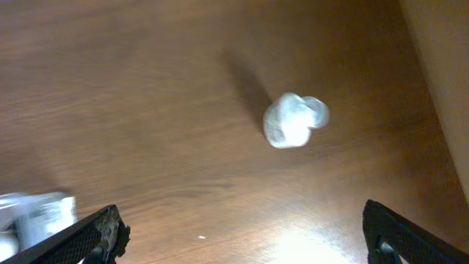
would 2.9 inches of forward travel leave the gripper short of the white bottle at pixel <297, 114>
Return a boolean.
true

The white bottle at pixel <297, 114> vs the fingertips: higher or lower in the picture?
higher

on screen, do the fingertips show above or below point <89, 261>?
above

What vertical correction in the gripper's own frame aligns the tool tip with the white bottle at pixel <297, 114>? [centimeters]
2.1 down

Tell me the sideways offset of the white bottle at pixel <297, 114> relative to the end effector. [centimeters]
7.1 right

